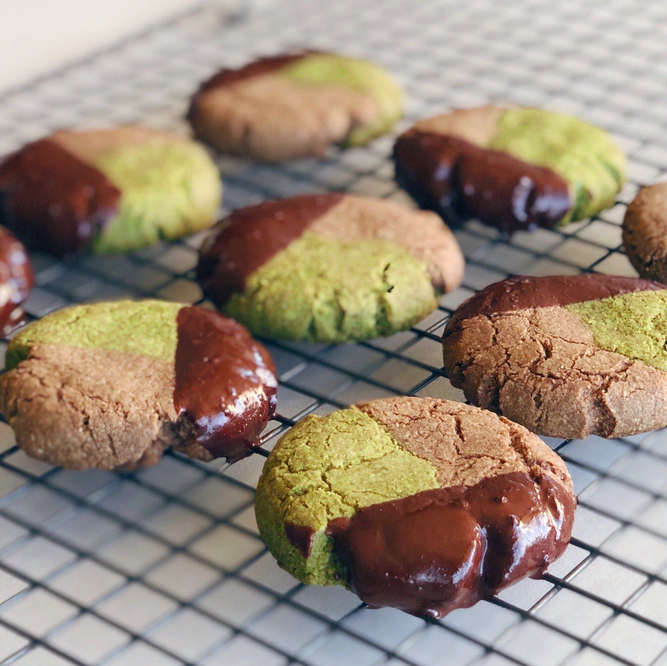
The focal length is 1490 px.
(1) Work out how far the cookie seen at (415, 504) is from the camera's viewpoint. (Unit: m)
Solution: Approx. 0.295 m.
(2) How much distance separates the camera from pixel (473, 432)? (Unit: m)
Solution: Approx. 0.314 m.
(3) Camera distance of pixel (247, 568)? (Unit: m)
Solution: Approx. 0.321 m.
